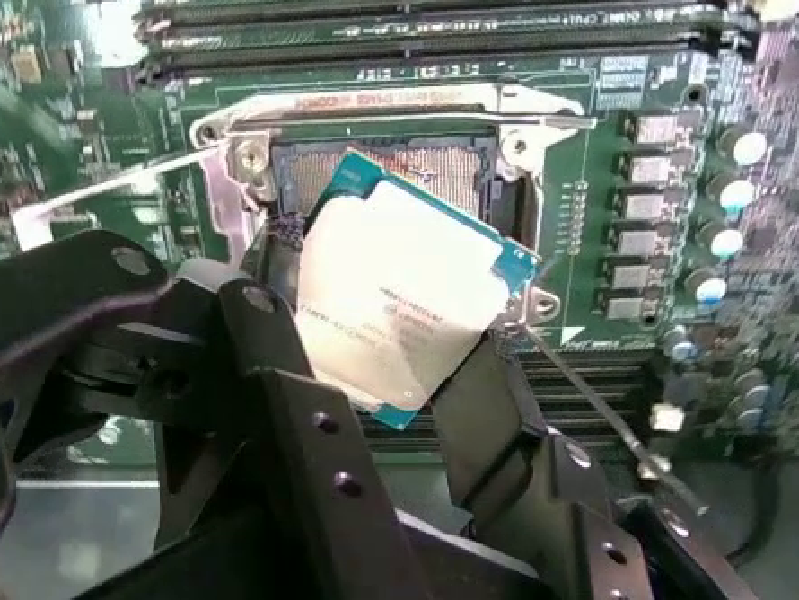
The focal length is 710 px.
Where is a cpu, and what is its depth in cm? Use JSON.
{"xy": [404, 293], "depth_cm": 15.0}
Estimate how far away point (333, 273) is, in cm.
14.7
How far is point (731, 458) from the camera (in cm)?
24.2
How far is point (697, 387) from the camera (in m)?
0.22
